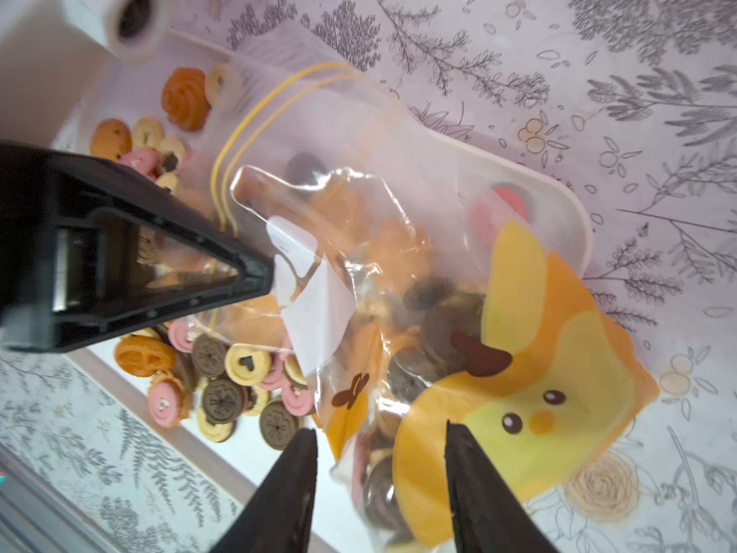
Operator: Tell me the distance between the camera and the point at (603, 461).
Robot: approximately 0.168 m
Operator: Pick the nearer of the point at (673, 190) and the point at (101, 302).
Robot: the point at (101, 302)
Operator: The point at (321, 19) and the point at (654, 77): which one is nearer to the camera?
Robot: the point at (654, 77)
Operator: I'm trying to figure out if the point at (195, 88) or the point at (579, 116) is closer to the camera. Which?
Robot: the point at (579, 116)
